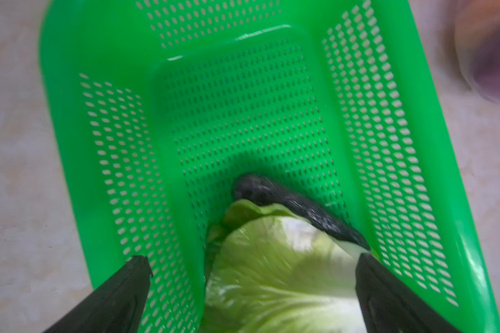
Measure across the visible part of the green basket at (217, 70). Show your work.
Actual size: about 27.8 cm
Edge pixels: (60, 153), (453, 153)
Size in the image = 453 - 60 = 393 px
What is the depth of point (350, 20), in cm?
19.5
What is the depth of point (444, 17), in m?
0.26
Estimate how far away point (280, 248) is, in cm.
17.0
